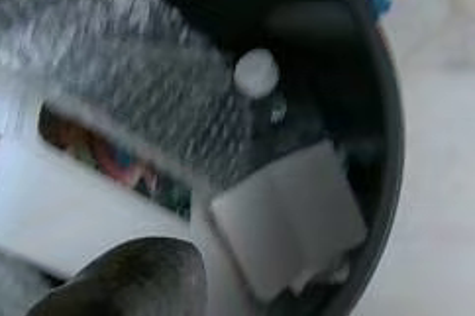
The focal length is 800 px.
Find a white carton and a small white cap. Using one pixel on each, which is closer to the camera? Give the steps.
White carton: at (57, 207), depth ≈ 47.6 cm
Small white cap: at (256, 71), depth ≈ 54.4 cm
Compare the depths: 47.6 < 54.4
Closer: white carton
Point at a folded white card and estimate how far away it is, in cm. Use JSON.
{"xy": [293, 218], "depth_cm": 57.3}
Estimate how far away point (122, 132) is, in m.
0.499
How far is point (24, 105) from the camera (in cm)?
45.9
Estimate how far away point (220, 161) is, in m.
0.552
